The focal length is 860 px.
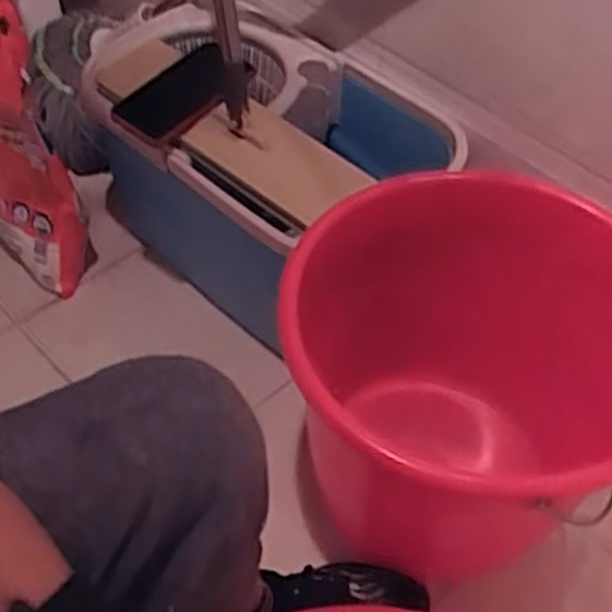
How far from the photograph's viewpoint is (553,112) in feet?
3.03

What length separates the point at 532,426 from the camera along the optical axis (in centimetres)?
101.5

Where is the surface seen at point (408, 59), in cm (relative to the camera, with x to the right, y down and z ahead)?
(12.1, -29.1, 101.4)

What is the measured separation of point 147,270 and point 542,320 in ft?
1.79

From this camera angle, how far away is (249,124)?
0.94m

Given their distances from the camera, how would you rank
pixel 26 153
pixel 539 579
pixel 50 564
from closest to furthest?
pixel 50 564 → pixel 539 579 → pixel 26 153

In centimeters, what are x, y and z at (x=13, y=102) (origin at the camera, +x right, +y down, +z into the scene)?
(-33.9, -23.7, 98.5)

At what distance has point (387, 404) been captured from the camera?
1086 millimetres

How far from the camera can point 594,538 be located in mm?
997

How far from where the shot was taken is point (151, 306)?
46.58 inches

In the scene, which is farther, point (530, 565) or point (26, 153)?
point (26, 153)

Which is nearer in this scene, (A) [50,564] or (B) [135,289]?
(A) [50,564]

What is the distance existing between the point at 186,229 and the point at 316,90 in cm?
25.0

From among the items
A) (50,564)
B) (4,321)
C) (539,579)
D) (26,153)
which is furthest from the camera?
(4,321)

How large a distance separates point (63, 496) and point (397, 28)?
74.3 centimetres

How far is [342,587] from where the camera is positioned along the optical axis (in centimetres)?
84.8

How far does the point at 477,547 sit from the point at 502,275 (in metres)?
0.29

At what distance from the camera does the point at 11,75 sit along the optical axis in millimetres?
990

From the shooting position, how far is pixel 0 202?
1.12m

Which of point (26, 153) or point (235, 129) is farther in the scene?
point (26, 153)

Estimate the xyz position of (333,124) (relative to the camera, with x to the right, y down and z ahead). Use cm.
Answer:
(3.6, -23.8, 112.9)

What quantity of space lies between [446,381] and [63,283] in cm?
50.8

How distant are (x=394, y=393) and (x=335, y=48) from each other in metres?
0.44
